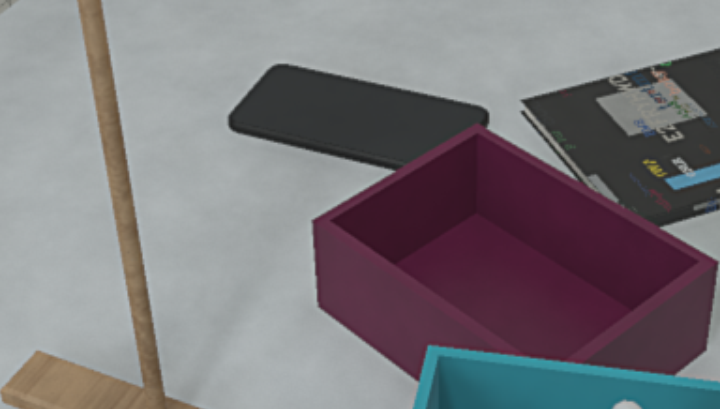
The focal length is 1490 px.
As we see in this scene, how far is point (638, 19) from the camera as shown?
37.79 inches

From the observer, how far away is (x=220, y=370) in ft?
2.378

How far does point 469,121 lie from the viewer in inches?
34.06

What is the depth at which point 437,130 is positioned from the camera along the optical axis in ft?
2.818

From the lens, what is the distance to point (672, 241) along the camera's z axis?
701 mm

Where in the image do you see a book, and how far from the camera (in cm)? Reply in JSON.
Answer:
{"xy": [702, 122], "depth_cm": 85.4}

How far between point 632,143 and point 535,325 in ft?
0.509

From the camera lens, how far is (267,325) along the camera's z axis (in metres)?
0.748

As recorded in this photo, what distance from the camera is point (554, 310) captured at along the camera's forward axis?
2.445 ft

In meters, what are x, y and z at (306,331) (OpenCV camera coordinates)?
(-0.027, 0.063, 0.744)

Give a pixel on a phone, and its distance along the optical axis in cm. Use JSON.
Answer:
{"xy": [349, 117], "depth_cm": 87.2}

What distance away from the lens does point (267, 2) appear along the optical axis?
3.260 ft

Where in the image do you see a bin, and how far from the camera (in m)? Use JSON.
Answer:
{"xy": [509, 265], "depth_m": 0.773}

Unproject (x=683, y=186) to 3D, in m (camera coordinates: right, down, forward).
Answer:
(0.175, -0.010, 0.809)
